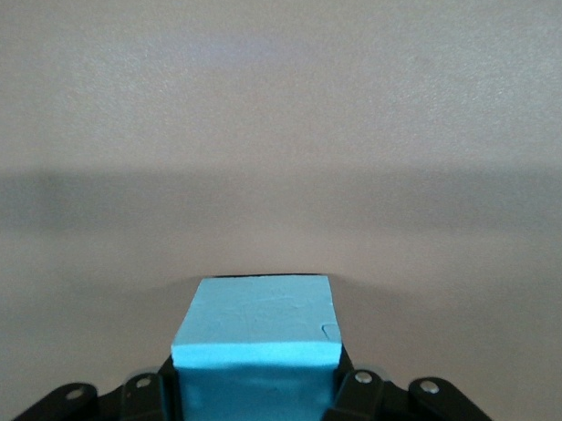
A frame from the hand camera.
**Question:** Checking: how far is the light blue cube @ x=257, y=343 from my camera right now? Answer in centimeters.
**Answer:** 11.6 cm

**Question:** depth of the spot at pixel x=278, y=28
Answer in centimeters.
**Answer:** 15.8 cm

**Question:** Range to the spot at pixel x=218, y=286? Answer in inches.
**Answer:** 6.5 in

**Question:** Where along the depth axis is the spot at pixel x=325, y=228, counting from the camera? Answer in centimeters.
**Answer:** 17.6 cm

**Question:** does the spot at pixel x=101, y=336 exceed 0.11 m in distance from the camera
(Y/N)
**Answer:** Y

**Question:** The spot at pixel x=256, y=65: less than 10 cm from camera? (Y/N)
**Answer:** N

